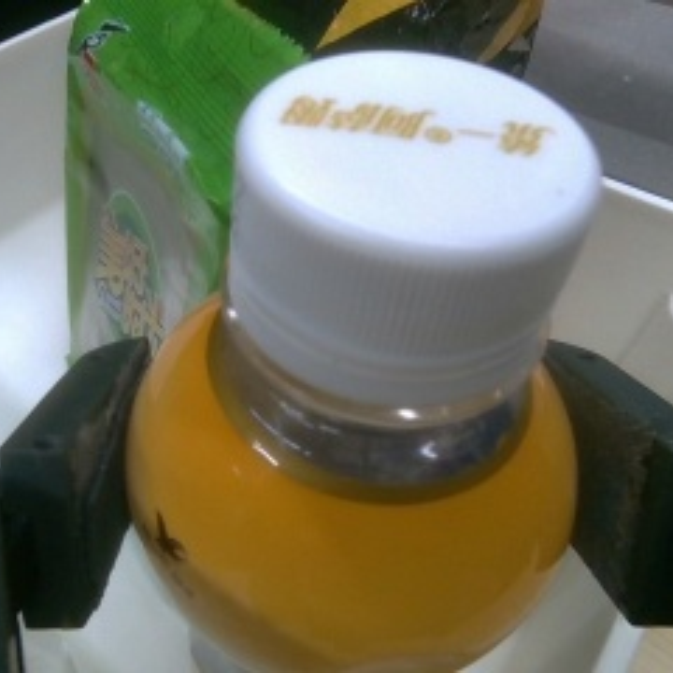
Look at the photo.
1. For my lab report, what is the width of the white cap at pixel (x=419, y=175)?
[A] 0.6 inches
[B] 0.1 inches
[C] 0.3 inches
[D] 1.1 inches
D
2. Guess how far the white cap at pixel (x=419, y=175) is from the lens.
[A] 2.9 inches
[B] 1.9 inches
B
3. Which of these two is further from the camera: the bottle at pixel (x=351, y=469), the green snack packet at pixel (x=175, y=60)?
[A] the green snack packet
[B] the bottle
A
